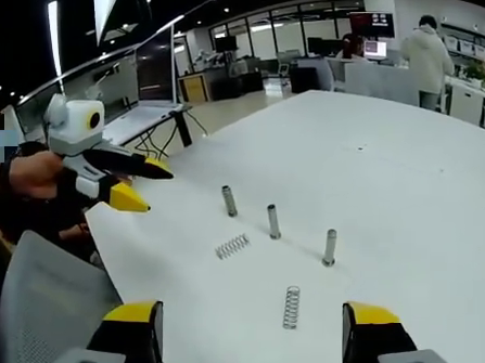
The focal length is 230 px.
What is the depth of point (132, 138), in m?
0.517
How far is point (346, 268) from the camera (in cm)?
27.7
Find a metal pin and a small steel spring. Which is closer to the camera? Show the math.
Metal pin: at (329, 258), depth ~ 28.1 cm
Small steel spring: at (228, 249), depth ~ 34.5 cm
Comparison: 28.1 < 34.5
Closer to the camera: metal pin
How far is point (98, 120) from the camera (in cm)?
24.1
